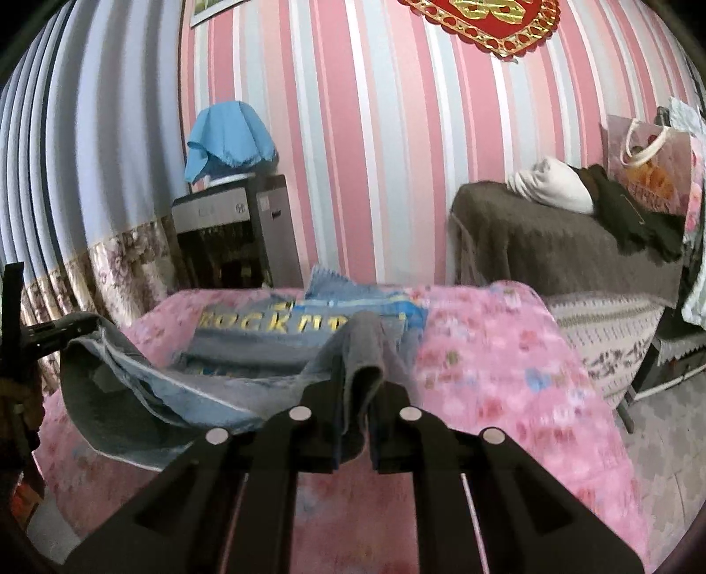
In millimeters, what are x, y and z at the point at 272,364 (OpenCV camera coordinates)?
(-122, 111, 386)

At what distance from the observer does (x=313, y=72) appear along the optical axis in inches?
31.01

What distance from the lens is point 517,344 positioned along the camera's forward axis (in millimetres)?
373

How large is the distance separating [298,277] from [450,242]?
2.119 feet

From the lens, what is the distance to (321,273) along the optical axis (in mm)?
493

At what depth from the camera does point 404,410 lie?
3.07 inches

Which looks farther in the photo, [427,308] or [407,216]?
[407,216]

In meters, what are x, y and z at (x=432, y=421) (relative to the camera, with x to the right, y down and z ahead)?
(0.023, 0.039, 0.072)

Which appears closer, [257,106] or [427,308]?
[427,308]

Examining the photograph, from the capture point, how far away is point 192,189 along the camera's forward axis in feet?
3.566

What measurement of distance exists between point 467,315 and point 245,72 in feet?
4.009

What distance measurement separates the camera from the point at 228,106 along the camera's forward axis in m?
0.713

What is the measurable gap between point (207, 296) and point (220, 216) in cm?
27.0

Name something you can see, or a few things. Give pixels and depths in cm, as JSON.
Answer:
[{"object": "grey-blue denim garment", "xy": [274, 327], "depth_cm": 45.2}, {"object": "pink striped wallpaper", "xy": [353, 155], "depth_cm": 92.4}]

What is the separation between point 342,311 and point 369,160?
27.33 inches

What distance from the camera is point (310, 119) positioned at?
0.883m

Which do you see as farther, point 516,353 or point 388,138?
point 388,138

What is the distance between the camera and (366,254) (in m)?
1.094
